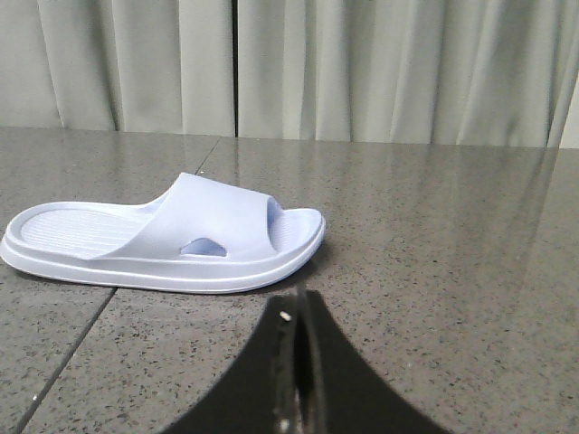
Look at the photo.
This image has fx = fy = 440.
What's the straight distance from the point at (67,375) over to the point at (358,376)?
1: 20.9cm 2: 11.0cm 3: 5.7cm 4: 39.8cm
Answer:
1: 20.9cm
I'd like the distance from the camera to the point at (334,24).
1: 141.7cm 2: 66.4cm 3: 97.0cm
Answer:
2: 66.4cm
Let me know the depth of the point at (310,382).
1: 15.5cm 2: 7.8cm 3: 3.9cm 4: 30.8cm
Answer:
2: 7.8cm
What depth would a depth sensor at the camera report for the point at (67,375)?
1: 11.7cm 2: 23.2cm
Answer:
2: 23.2cm
